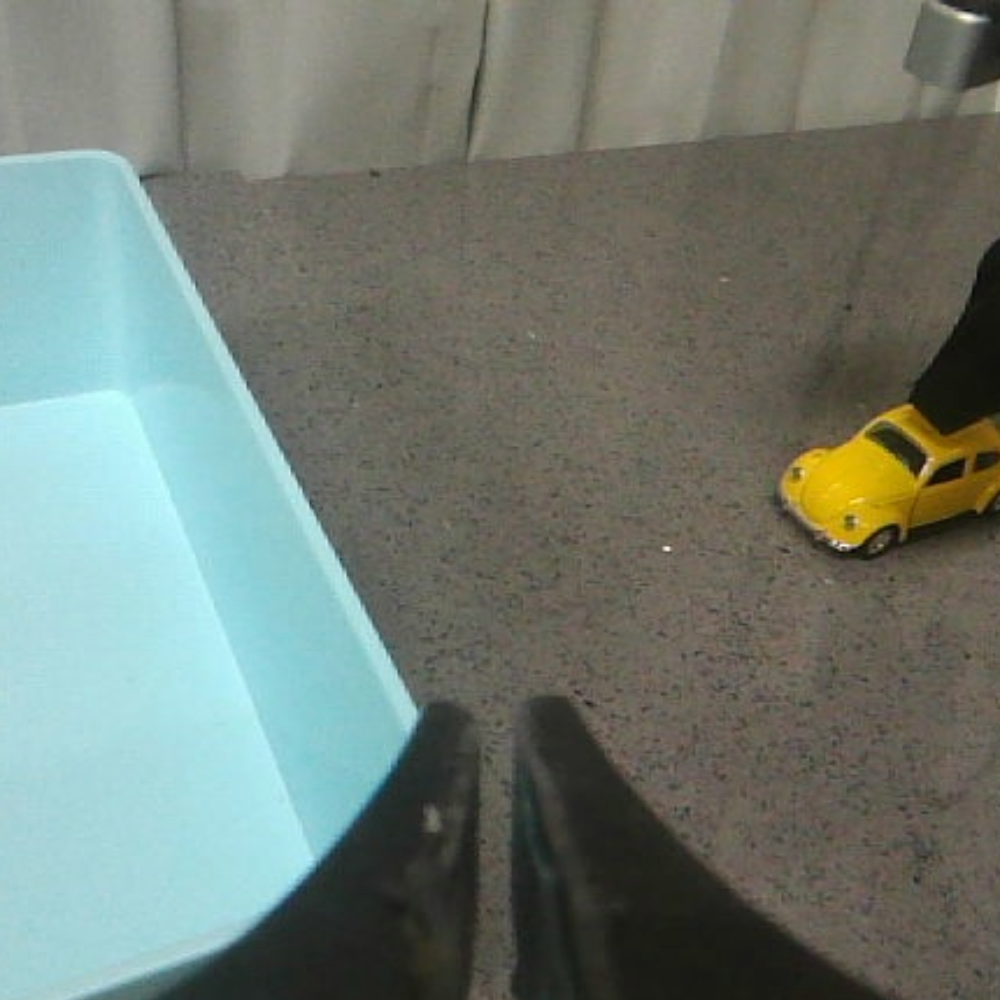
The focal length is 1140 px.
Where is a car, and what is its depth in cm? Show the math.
Position in the image: (898, 477)
Endpoints: (881, 415), (920, 524)
Size in the image = √((920 - 881)² + (524 - 415)²) = 116 px
True size ≈ 4.7 cm
Distance from the camera = focal length · true size / size in the image = 1140 · 4.7 / 116 = 46.2 cm
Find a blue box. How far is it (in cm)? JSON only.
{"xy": [77, 691], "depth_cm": 36.2}
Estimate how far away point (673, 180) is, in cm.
70.8
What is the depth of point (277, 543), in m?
0.301
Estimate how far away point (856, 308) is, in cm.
60.9
